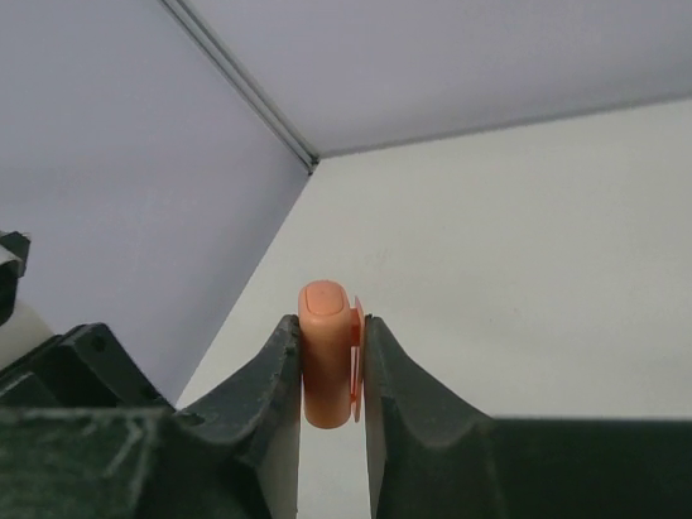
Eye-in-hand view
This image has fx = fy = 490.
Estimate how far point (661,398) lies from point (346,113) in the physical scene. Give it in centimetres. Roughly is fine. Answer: About 65 centimetres.
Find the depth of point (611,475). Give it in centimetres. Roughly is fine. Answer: Its depth is about 3 centimetres.
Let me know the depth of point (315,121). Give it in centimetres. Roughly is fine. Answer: Roughly 93 centimetres.
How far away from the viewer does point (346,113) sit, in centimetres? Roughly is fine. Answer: I'd say 87 centimetres.
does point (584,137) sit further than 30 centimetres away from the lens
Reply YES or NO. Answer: YES.
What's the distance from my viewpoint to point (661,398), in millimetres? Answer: It's about 385 millimetres away.
